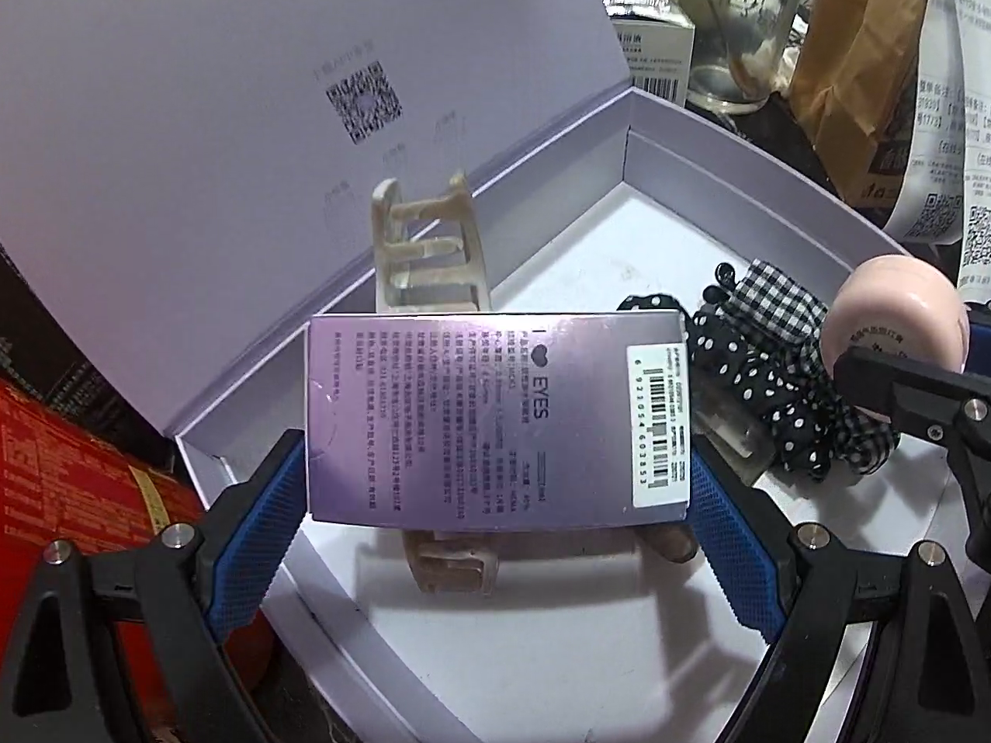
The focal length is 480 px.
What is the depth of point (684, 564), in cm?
13.4
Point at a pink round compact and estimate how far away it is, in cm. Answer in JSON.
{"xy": [896, 305], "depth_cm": 9.0}
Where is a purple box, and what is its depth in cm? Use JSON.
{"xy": [439, 421], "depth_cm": 10.3}
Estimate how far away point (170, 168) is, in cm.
10.2
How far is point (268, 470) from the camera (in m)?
0.091
